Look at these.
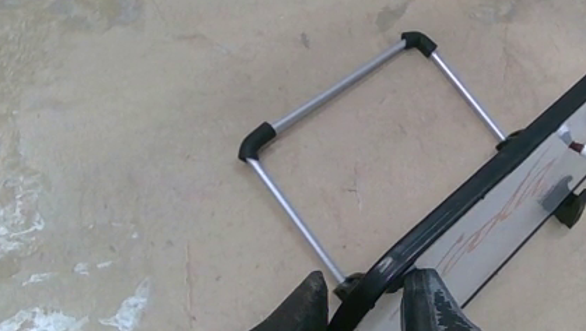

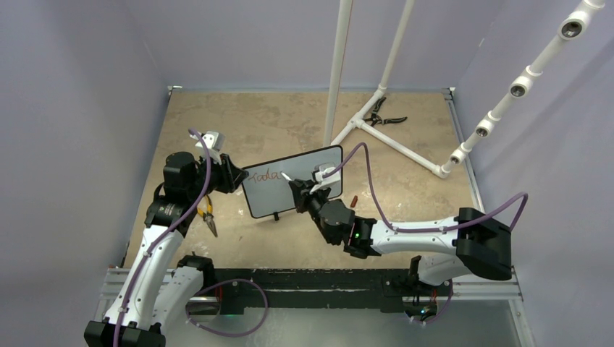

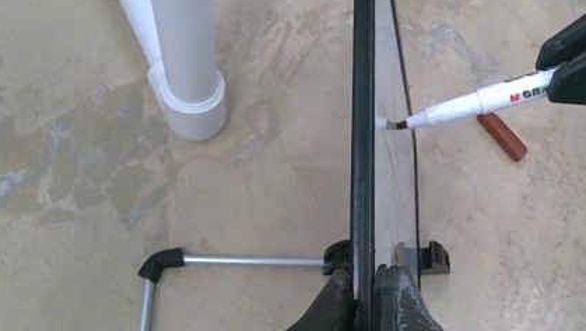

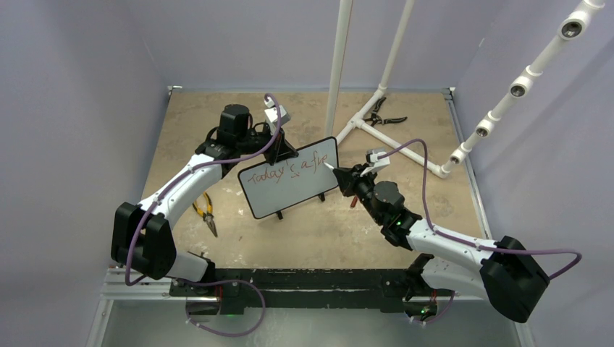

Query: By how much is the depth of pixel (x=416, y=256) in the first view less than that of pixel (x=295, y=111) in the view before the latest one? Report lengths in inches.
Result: 10.1 in
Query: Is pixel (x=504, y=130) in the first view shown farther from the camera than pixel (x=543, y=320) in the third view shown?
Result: Yes
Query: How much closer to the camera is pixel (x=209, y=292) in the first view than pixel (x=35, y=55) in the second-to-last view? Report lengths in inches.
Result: 2.3 in
